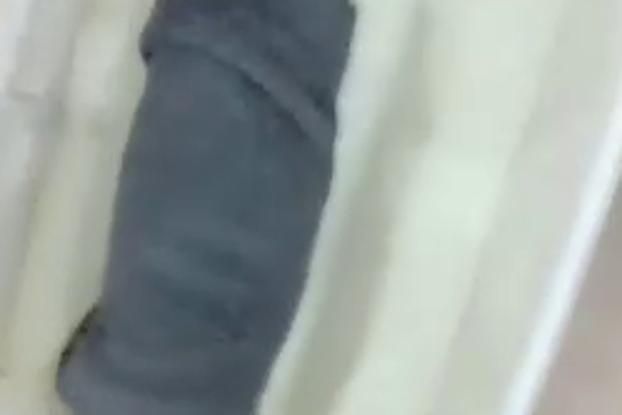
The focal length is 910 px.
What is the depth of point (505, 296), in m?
0.298
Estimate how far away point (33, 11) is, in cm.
33.7
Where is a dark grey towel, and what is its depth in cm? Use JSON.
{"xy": [248, 33], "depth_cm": 30.0}
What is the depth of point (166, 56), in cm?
31.4
